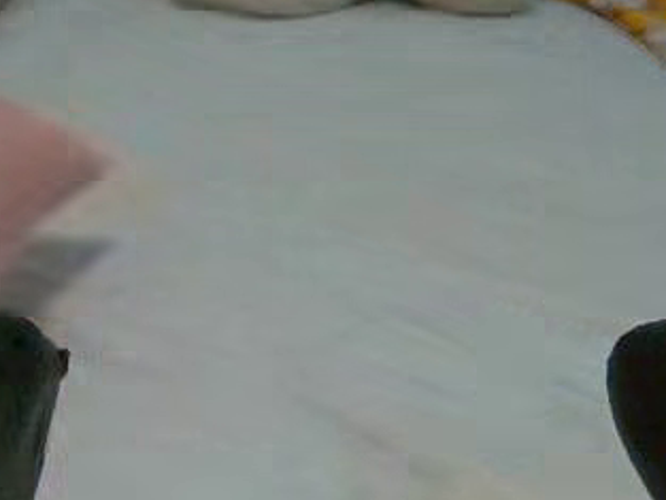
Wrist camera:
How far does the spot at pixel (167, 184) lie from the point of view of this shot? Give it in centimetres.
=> about 60.4 cm
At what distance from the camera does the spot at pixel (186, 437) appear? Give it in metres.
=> about 0.368 m
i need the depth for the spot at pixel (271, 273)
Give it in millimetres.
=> about 504 mm
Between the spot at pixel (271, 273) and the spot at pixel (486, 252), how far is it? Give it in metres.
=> about 0.142 m
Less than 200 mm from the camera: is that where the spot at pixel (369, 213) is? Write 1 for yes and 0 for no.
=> 0
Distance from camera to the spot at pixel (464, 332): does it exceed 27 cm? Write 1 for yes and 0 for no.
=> 1
